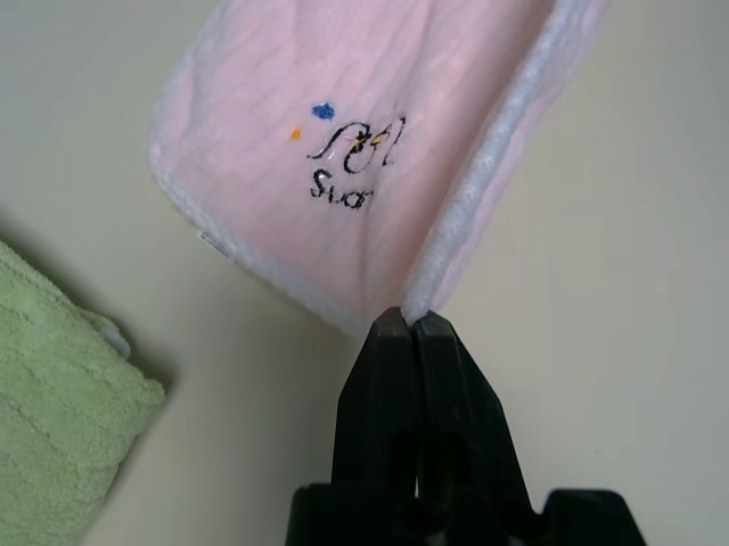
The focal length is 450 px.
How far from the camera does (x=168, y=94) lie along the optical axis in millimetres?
218

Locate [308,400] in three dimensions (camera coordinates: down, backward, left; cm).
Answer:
(5.2, -19.3, 2.5)

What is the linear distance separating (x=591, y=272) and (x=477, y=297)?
0.05 meters

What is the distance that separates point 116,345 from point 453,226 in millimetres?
142

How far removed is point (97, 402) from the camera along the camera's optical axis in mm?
156

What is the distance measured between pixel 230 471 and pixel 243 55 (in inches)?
7.56

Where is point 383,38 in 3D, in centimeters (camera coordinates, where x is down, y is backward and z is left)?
(-10.5, -19.3, -0.7)

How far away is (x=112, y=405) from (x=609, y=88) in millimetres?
249

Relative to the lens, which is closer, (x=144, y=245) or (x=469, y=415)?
(x=469, y=415)

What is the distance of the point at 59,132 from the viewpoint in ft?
0.72

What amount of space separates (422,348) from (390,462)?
0.03 metres

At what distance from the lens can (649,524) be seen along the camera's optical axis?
180 mm

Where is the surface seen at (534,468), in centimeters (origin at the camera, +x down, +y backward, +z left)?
(7.8, -18.6, -6.9)

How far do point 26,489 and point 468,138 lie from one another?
195 mm

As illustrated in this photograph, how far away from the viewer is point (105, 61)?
0.22 metres

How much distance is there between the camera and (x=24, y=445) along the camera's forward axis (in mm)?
150

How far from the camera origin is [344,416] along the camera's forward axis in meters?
0.08

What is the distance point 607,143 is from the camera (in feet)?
0.67

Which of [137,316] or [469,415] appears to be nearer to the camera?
[469,415]

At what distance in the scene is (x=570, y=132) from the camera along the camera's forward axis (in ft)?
0.68
